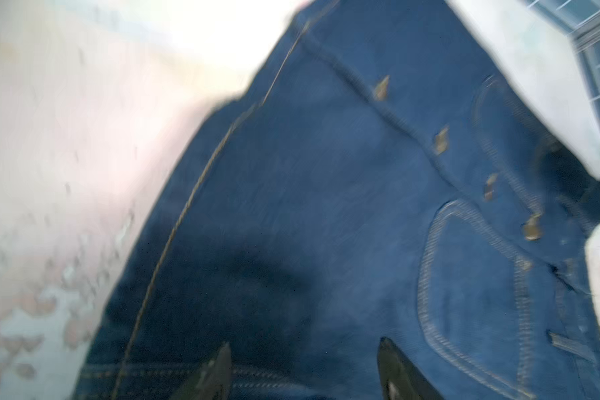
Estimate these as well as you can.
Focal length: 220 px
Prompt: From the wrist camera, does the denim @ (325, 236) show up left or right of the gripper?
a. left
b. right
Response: b. right

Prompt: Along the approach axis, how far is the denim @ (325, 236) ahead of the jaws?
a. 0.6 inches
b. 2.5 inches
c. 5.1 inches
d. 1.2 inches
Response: b. 2.5 inches

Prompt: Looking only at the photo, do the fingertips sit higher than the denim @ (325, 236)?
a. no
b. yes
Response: a. no

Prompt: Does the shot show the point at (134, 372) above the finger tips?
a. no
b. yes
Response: a. no

